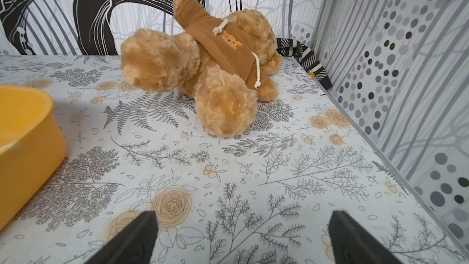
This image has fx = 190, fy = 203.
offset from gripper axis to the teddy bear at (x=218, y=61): 38 millimeters left and 23 millimeters up.
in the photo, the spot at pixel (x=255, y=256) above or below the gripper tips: Below.
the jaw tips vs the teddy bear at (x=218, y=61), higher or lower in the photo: Lower.
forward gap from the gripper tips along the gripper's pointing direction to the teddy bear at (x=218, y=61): 213 millimeters.
